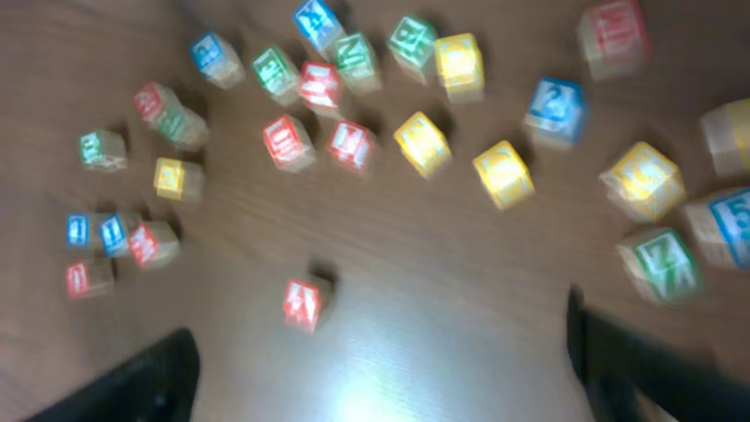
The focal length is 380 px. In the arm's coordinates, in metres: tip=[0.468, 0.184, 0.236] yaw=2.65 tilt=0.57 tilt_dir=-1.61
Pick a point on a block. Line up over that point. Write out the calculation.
Block: pixel (420, 140)
Going straight down, the gripper lands at: (449, 271)
Gap right in the picture ~ -0.020 m
Gap up in the picture ~ 0.106 m
Picture right, in the arm's axes = (cos(yaw), sin(yaw)) = (cos(2.65), sin(2.65)) = (-0.882, 0.472)
Picture up, in the arm's axes = (-sin(yaw), cos(yaw)) = (-0.472, -0.882)
Move = gap right * picture right + gap up * picture up = -0.020 * (-0.882, 0.472) + 0.106 * (-0.472, -0.882) = (-0.032, -0.103) m
New position = tip + move = (0.468, 0.184) + (-0.032, -0.103) = (0.436, 0.081) m
Length of the move = sqrt((-0.032)**2 + (-0.103)**2) = 0.108 m
Lined up already (within 0.02 m)? 0.108 >= 0.02, so no
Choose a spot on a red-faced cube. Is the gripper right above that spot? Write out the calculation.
Red-faced cube: pixel (349, 147)
Going straight down, the gripper lands at: (449, 271)
Gap right in the picture ~ -0.079 m
Gap up in the picture ~ 0.105 m
Picture right, in the arm's axes = (cos(yaw), sin(yaw)) = (cos(2.65), sin(2.65)) = (-0.882, 0.472)
Picture up, in the arm's axes = (-sin(yaw), cos(yaw)) = (-0.472, -0.882)
Move = gap right * picture right + gap up * picture up = -0.079 * (-0.882, 0.472) + 0.105 * (-0.472, -0.882) = (0.020, -0.130) m
New position = tip + move = (0.468, 0.184) + (0.020, -0.130) = (0.488, 0.054) m
Length of the move = sqrt(0.020**2 + (-0.130)**2) = 0.132 m
Lined up (within 0.02 m)? 0.132 >= 0.02, so no
